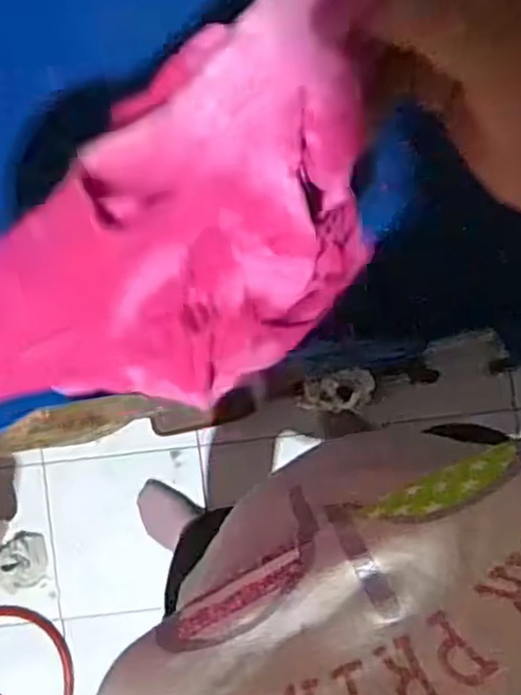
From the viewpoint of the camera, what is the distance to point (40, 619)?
4.225 feet

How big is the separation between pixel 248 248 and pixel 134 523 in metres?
1.135

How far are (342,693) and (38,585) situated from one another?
122.8cm

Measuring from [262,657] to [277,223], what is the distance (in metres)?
0.152

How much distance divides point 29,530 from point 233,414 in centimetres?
46.8

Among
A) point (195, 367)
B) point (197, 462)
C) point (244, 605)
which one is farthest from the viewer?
point (197, 462)

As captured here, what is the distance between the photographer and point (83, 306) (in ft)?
0.808

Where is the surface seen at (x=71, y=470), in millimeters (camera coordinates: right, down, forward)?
(-355, 234, 1305)

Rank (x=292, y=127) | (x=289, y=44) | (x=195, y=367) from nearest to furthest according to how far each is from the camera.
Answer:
(x=289, y=44), (x=292, y=127), (x=195, y=367)

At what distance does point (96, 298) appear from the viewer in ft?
0.803

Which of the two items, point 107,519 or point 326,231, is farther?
point 107,519

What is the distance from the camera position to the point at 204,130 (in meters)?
0.213

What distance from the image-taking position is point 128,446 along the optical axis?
51.27 inches

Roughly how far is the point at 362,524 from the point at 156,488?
108.9 centimetres

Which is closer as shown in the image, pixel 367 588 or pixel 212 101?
pixel 212 101

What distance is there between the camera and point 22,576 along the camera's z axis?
129.7cm

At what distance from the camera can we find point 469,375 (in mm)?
1232

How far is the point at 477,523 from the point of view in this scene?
9.34 inches

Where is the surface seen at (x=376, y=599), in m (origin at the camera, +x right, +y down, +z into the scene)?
(0.040, 0.087, 0.233)

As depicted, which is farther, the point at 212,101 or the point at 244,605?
the point at 244,605

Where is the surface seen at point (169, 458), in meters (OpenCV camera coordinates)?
(-0.171, 0.212, 1.314)

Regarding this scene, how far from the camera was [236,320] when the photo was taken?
28.3 cm

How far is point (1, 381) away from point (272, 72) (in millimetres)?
143
